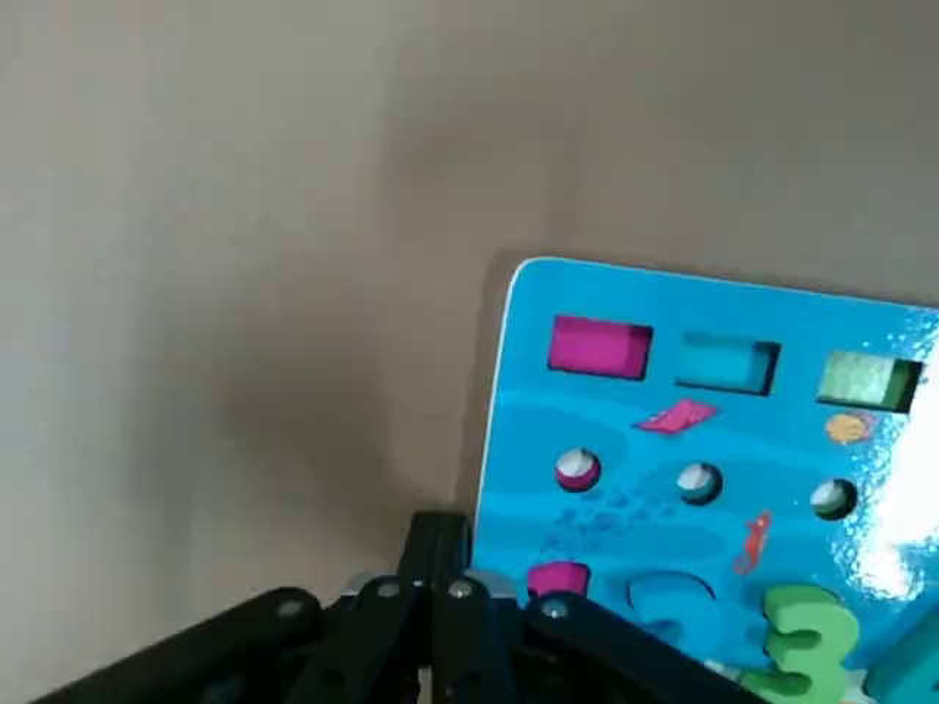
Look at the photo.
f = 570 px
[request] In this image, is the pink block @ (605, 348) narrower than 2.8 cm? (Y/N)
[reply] Y
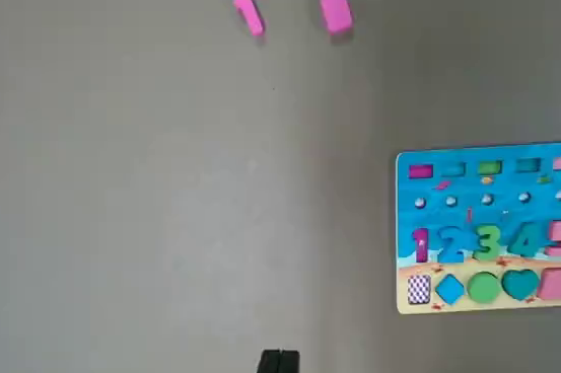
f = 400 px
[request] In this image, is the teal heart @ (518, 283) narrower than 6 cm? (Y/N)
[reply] Y
